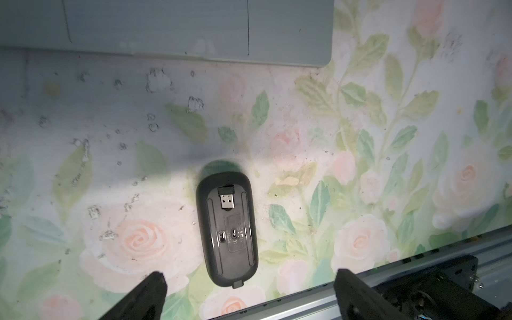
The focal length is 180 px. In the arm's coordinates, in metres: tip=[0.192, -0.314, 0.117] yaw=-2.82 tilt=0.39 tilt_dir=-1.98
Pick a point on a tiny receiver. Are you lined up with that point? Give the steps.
Tiny receiver: pixel (227, 200)
Where the gripper would land: (228, 211)
Offset right in the picture ~ -0.001 m
Offset up in the picture ~ 0.010 m
Picture right, in the arm's axes = (cos(yaw), sin(yaw)) = (cos(-2.82), sin(-2.82)) = (-0.949, -0.316)
Picture up, in the arm's axes = (-sin(yaw), cos(yaw)) = (0.316, -0.949)
Move = offset right * picture right + offset up * picture up = -0.001 * (-0.949, -0.316) + 0.010 * (0.316, -0.949) = (0.004, -0.009) m
New position = tip + move = (0.192, -0.314) + (0.004, -0.009) = (0.196, -0.323) m
Length of the move = sqrt(0.004**2 + (-0.009)**2) = 0.010 m
Lined up (within 0.02 m)? 0.010 < 0.02, so yes
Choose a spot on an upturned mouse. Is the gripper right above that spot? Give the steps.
Upturned mouse: pixel (230, 249)
Where the gripper would land: (228, 211)
Offset right in the picture ~ 0.001 m
Offset up in the picture ~ -0.037 m
Picture right, in the arm's axes = (cos(yaw), sin(yaw)) = (cos(-2.82), sin(-2.82)) = (-0.949, -0.316)
Picture up, in the arm's axes = (-sin(yaw), cos(yaw)) = (0.316, -0.949)
Move = offset right * picture right + offset up * picture up = 0.001 * (-0.949, -0.316) + (-0.037) * (0.316, -0.949) = (-0.013, 0.035) m
New position = tip + move = (0.192, -0.314) + (-0.013, 0.035) = (0.179, -0.279) m
Length of the move = sqrt((-0.013)**2 + 0.035**2) = 0.037 m
Lined up (within 0.02 m)? 0.037 >= 0.02, so no
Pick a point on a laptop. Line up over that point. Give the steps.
Laptop: pixel (166, 24)
Where the gripper would land: (228, 211)
Offset right in the picture ~ -0.044 m
Offset up in the picture ~ 0.149 m
Picture right, in the arm's axes = (cos(yaw), sin(yaw)) = (cos(-2.82), sin(-2.82)) = (-0.949, -0.316)
Picture up, in the arm's axes = (-sin(yaw), cos(yaw)) = (0.316, -0.949)
Move = offset right * picture right + offset up * picture up = -0.044 * (-0.949, -0.316) + 0.149 * (0.316, -0.949) = (0.089, -0.127) m
New position = tip + move = (0.192, -0.314) + (0.089, -0.127) = (0.281, -0.441) m
Length of the move = sqrt(0.089**2 + (-0.127)**2) = 0.155 m
Lined up already (within 0.02 m)? 0.155 >= 0.02, so no
